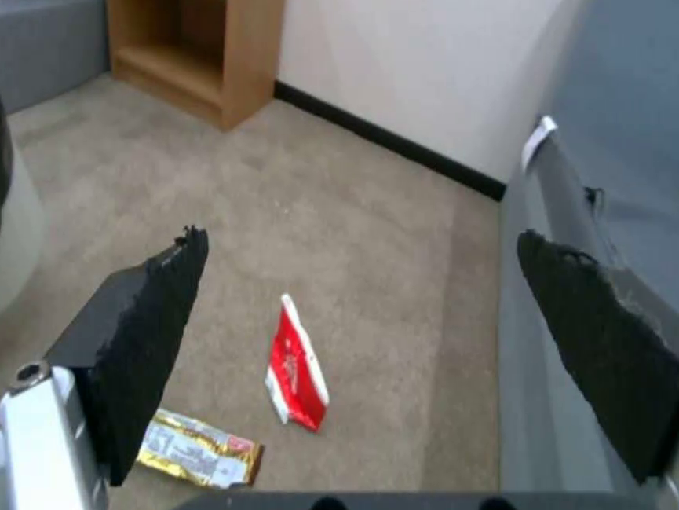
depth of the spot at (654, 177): 69.7 centimeters.
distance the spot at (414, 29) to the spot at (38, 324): 105.1 centimeters.
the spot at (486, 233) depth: 107.0 centimeters.
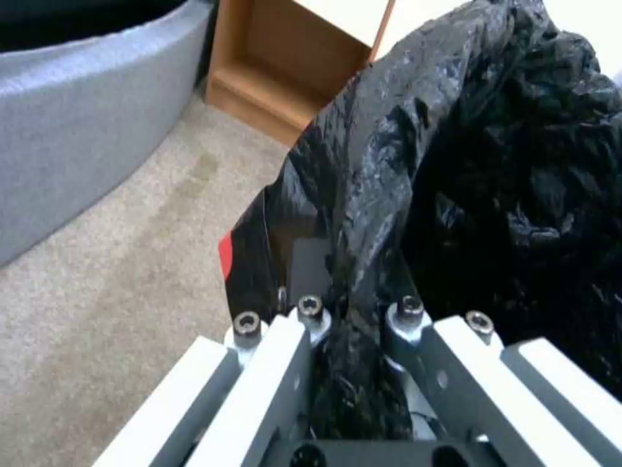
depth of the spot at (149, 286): 46.0 centimeters.
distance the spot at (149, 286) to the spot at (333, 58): 84.7 centimeters.
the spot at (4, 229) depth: 35.9 centimeters.
